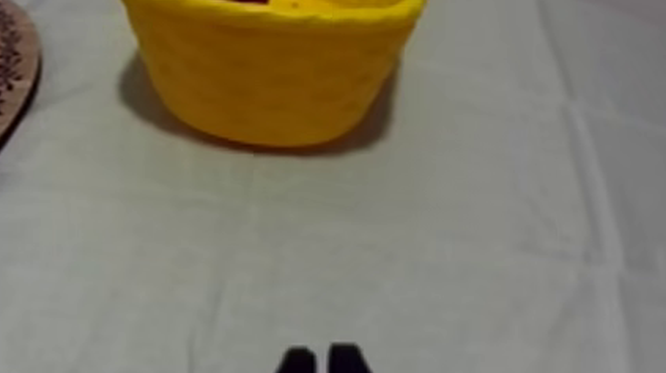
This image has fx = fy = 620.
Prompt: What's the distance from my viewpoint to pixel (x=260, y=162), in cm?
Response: 36.9 cm

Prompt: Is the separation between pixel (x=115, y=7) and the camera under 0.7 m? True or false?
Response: true

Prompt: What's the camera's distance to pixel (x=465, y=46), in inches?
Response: 19.7 in

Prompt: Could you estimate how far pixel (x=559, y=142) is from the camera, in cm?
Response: 43.2 cm

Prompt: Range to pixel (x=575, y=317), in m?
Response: 0.323 m

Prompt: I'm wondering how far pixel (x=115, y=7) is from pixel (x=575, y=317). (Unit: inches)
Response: 16.2 in

